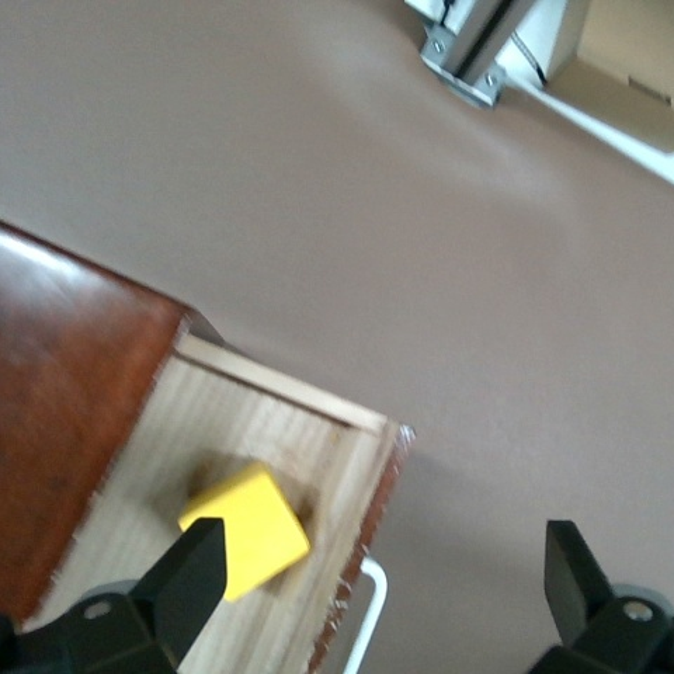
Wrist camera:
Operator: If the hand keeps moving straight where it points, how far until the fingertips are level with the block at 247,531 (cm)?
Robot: Looks like 11.3 centimeters.
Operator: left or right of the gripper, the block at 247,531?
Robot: Confirmed: left.
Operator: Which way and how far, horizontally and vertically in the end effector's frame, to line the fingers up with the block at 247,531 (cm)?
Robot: Go 7.9 centimeters to the left and 4.5 centimeters down.
